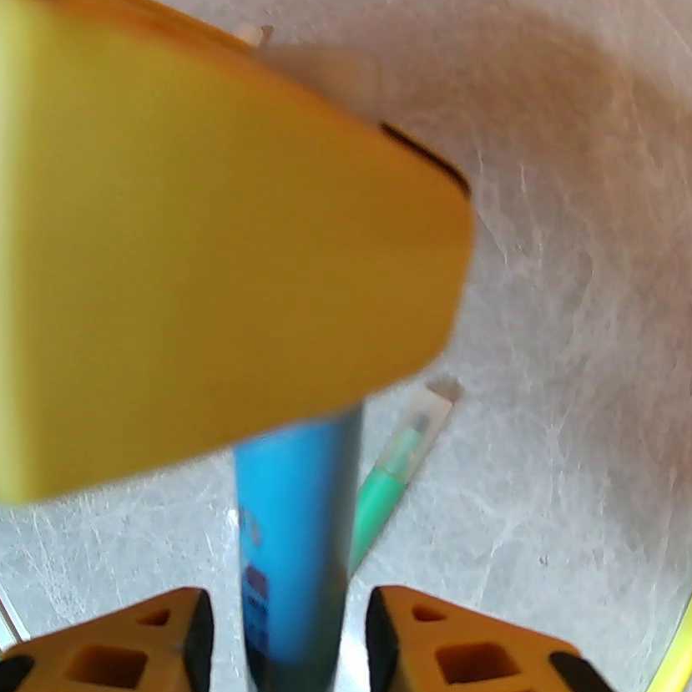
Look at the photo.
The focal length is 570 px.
Operator: How far the fingers are from the blue pen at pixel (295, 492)?
Robot: Something like 3 cm.
